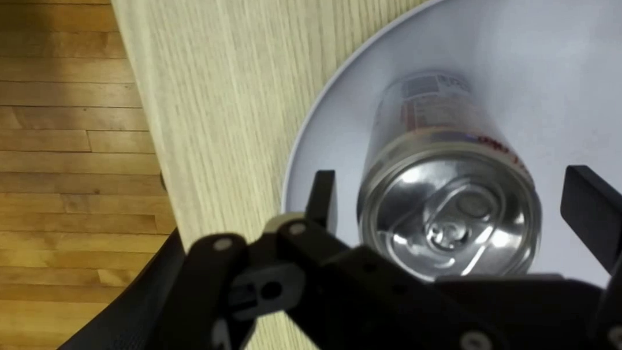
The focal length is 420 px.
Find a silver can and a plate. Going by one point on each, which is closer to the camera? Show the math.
Silver can: at (450, 207), depth ≈ 12.3 cm
Plate: at (593, 56), depth ≈ 20.8 cm
Compare the depths: 12.3 < 20.8
Closer to the camera: silver can
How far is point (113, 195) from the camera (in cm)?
109.3
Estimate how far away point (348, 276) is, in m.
0.088
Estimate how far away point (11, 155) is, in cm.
106.6
